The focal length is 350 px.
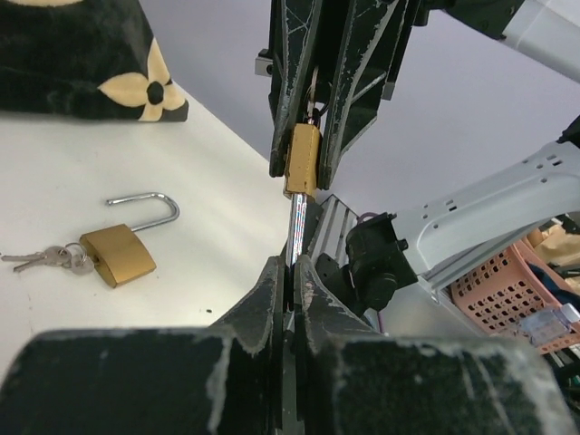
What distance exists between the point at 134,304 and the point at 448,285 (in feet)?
2.300

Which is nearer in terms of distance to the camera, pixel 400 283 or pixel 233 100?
pixel 400 283

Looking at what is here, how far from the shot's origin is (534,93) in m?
0.574

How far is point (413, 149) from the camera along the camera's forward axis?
664 millimetres

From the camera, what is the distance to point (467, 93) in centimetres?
59.6

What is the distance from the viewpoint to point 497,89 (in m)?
0.582

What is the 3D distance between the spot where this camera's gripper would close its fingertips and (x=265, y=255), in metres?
0.338

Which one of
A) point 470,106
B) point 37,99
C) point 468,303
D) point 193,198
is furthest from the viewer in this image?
point 468,303

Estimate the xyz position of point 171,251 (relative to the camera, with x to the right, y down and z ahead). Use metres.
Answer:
(-0.134, 0.037, 0.383)

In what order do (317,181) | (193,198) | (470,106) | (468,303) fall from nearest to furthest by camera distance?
(317,181) < (193,198) < (470,106) < (468,303)

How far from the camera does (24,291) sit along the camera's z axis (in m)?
0.268

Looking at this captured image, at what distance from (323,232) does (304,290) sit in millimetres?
519

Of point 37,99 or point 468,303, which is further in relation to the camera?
point 468,303

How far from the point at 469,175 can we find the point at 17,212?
67.9 centimetres

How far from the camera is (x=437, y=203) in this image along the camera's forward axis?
0.393 metres

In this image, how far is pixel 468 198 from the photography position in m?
0.375

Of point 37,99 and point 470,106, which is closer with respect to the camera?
point 37,99

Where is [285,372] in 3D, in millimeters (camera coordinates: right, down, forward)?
(-11, 165, 374)

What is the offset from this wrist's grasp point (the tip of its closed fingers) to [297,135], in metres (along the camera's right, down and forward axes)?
(0.003, -0.050, -0.017)

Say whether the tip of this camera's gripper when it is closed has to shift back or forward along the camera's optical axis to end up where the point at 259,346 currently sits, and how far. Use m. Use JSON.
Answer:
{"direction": "back", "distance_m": 0.084}

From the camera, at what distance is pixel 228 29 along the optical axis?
24.78 inches

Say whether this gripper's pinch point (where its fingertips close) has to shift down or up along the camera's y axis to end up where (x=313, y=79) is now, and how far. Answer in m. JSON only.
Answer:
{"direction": "up", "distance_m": 0.080}

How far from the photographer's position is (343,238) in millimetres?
659

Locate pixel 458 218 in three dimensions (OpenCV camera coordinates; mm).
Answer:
(170, 2, 368)

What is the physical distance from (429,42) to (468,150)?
0.670 ft

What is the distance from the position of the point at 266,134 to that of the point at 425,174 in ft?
1.054

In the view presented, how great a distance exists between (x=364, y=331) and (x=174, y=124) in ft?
1.762
